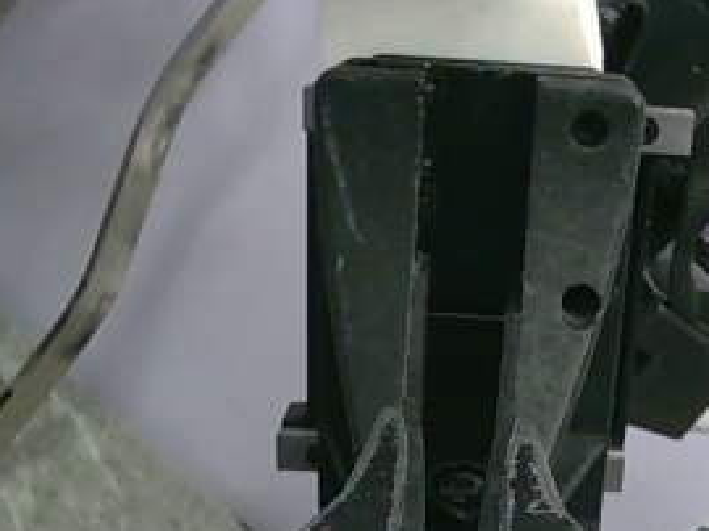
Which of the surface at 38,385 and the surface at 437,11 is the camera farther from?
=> the surface at 38,385
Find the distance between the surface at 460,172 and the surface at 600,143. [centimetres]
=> approximately 2.9 centimetres
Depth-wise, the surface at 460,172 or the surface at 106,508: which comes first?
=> the surface at 460,172
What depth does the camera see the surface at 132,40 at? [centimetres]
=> approximately 76.9 centimetres
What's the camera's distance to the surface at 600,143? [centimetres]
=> approximately 18.9 centimetres
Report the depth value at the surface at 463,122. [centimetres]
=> approximately 20.2 centimetres
